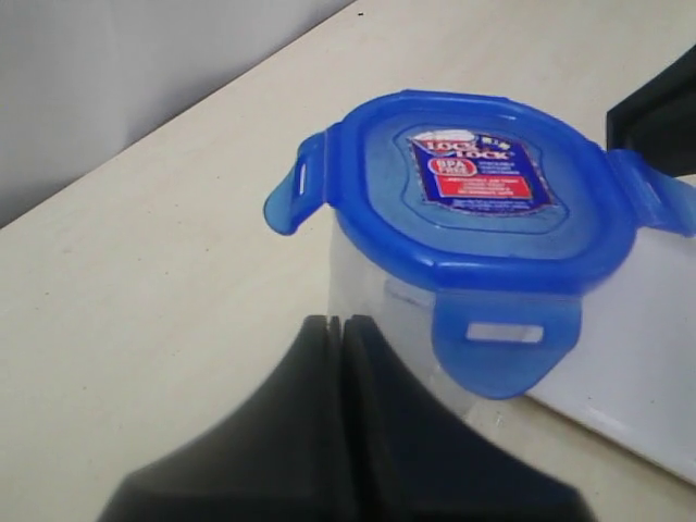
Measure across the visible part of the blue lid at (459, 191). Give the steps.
Actual size ~ 8.7 cm
Edges: (359, 108), (582, 293)
Size in the image = sqrt((582 - 359)**2 + (293 - 108)**2) = 290 px
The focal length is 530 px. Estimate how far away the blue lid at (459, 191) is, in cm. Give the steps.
Depth = focal length * actual size / size in the image = 530 * 8.7 / 290 = 15.9 cm
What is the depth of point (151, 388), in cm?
28.3
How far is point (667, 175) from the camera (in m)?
0.166
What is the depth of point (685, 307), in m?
0.355
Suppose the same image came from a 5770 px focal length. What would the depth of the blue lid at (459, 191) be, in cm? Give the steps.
Depth = focal length * actual size / size in the image = 5770 * 8.7 / 290 = 173.1 cm
